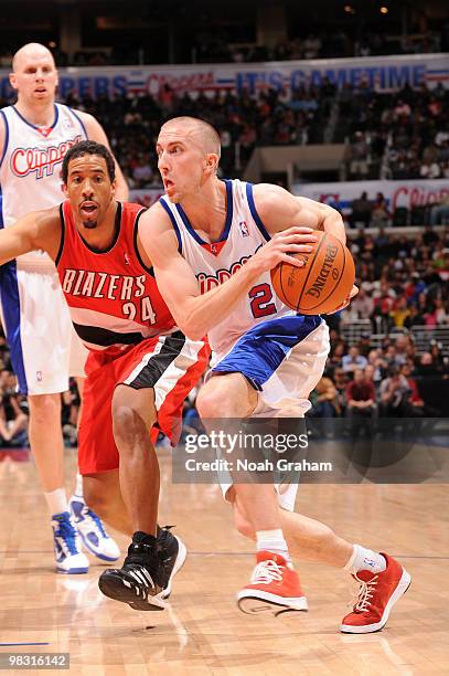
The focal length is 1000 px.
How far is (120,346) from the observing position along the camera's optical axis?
449cm

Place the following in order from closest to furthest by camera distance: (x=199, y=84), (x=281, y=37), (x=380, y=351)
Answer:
(x=380, y=351) < (x=199, y=84) < (x=281, y=37)

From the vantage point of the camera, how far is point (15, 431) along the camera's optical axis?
14.1m

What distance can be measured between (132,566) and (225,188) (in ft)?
5.01

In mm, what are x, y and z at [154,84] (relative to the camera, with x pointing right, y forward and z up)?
(-1596, 22953, 5815)

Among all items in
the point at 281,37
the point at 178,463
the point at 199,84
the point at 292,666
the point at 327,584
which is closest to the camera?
the point at 292,666

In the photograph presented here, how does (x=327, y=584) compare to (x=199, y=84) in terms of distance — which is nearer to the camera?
(x=327, y=584)

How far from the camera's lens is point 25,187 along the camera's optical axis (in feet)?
18.3

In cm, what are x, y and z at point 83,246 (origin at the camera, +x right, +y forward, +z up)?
(-62, 436, 40)

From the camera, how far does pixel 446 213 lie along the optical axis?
61.6ft

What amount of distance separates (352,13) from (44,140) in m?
24.3

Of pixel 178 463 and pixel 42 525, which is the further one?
pixel 178 463

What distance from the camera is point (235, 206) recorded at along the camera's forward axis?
3967mm

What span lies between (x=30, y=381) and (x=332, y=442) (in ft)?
12.6

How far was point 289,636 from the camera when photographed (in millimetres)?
3910

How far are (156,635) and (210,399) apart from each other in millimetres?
1098

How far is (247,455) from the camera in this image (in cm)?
375

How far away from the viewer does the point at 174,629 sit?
162 inches

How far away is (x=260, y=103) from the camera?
2303 centimetres

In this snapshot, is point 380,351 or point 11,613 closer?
point 11,613

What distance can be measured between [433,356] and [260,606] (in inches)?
406

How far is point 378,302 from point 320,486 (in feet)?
25.9

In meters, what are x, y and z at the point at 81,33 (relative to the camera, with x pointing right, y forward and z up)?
(-4.13, 28.81, 8.76)
